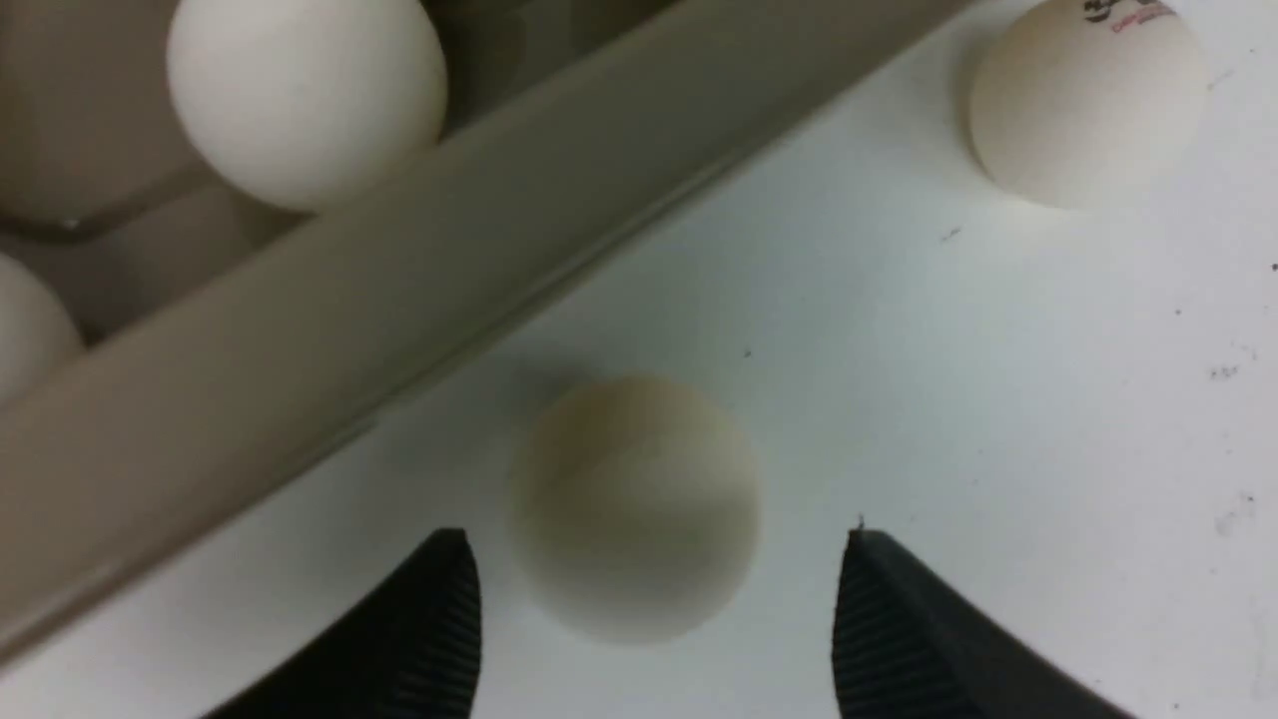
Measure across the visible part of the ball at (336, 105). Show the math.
Physical size ≈ 3.8 cm
Edge pixels: (175, 105), (445, 105)
Apparent size = 445 − 175 = 270 px
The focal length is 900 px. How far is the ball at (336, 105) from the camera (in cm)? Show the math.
Distance from the camera = focal length × physical size / apparent size = 900 × 3.8 / 270 = 12.7 cm
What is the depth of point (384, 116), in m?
0.131
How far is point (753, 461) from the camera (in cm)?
16.3
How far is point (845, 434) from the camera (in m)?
0.171
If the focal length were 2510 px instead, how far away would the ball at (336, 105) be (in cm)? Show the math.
Distance from the camera = focal length × physical size / apparent size = 2510 × 3.8 / 270 = 35.3 cm
